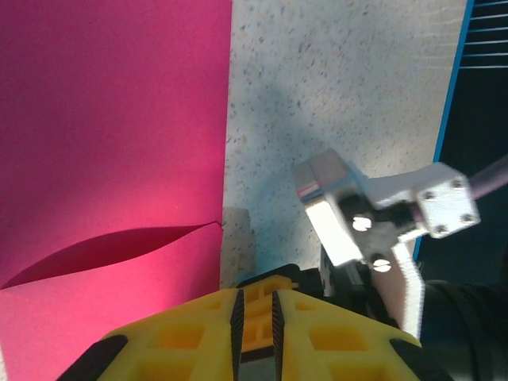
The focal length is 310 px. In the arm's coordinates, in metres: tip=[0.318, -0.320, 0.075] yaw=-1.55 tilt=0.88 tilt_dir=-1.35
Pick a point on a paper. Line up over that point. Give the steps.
Paper: pixel (112, 119)
Going straight down, the gripper lands at: (146, 239)
Offset right in the image ≈ -0.007 m
Offset up in the image ≈ 0.052 m
Image right, in the arm's axes = (cos(yaw), sin(yaw)) = (cos(-1.55), sin(-1.55)) = (0.021, -1.000)
Image up, in the arm's axes = (-sin(yaw), cos(yaw)) = (1.000, 0.021)
Move = offset right × image right + offset up × image up = -0.007 × (0.021, -1.000) + 0.052 × (1.000, 0.021) = (0.052, 0.008) m
New position = tip + move = (0.318, -0.320) + (0.052, 0.008) = (0.370, -0.312) m
Distance to move = √(0.052² + 0.008²) = 0.053 m
Lined up before the move (within 0.02 m)? 0.053 ≥ 0.02, so no
